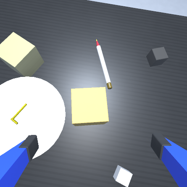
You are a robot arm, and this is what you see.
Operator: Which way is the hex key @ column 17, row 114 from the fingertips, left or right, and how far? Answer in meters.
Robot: Left: 0.144 m.
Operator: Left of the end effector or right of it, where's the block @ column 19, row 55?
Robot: Left.
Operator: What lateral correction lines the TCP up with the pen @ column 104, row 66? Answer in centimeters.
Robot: Right: 2.3 cm.
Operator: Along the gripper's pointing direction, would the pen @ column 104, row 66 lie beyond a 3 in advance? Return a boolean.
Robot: True
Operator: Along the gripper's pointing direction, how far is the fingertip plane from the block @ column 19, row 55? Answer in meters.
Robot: 0.131 m.
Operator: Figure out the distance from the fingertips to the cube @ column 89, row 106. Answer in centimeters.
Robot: 8.4 cm.
